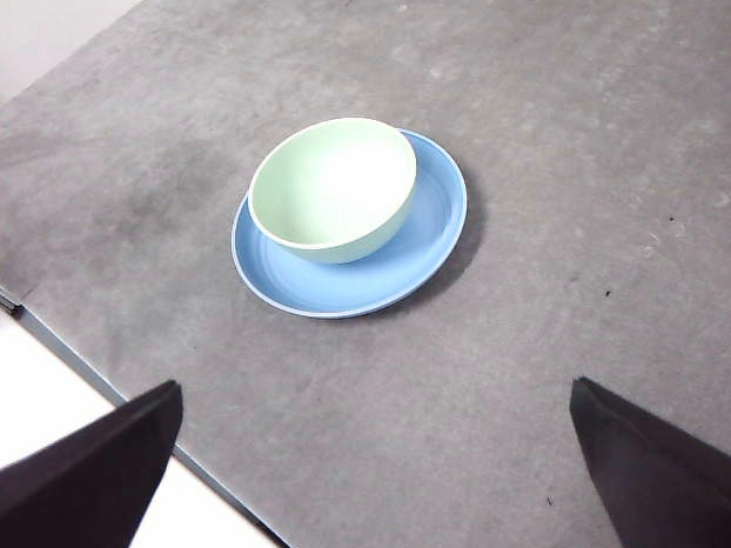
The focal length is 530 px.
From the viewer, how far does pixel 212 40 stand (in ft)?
2.21

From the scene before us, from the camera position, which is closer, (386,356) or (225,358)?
(386,356)

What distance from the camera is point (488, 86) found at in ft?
1.68

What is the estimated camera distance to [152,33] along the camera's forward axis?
71.7 centimetres

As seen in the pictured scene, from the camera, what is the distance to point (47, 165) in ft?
1.98

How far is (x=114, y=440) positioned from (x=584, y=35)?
56.3 cm

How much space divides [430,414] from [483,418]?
0.03 metres

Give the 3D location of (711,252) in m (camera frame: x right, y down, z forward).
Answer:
(0.241, -0.015, 0.367)

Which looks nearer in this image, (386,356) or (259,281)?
(386,356)

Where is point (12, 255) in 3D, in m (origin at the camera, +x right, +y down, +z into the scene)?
(-0.348, -0.018, 0.532)

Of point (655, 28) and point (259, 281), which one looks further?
point (655, 28)

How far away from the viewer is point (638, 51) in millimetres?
491

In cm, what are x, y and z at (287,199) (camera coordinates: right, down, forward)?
(-6.6, -6.3, 45.0)

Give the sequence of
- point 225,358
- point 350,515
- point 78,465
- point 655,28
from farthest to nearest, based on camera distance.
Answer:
point 655,28, point 225,358, point 350,515, point 78,465

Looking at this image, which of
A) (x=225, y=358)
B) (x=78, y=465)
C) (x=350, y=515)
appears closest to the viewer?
(x=78, y=465)

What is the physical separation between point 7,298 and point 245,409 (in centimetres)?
28.2

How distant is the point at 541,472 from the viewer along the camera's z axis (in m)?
0.32

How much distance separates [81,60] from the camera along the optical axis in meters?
0.72

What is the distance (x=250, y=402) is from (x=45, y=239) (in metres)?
0.31

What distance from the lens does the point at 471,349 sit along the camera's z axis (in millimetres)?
365

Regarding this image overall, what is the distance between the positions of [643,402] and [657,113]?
10.18 inches

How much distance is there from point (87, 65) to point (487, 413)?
0.69 m

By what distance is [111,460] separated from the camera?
0.10 m
